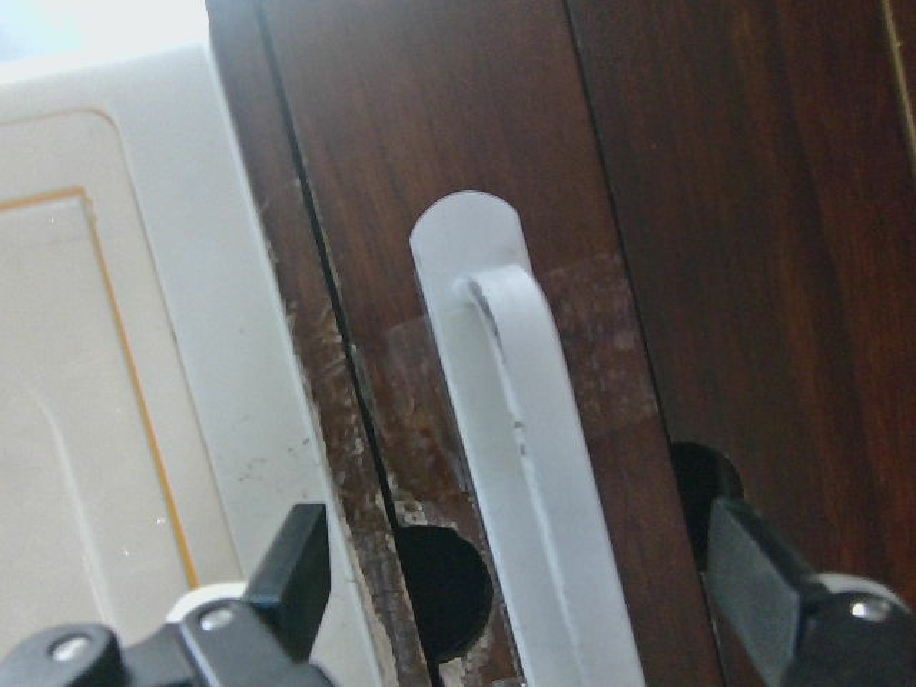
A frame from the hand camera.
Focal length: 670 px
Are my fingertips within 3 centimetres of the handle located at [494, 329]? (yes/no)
No

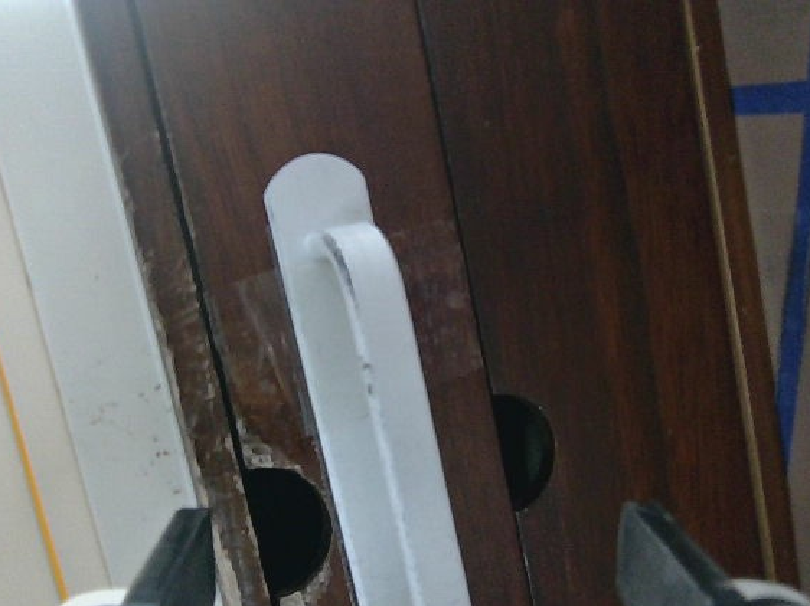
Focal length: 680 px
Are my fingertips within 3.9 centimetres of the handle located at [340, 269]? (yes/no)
No

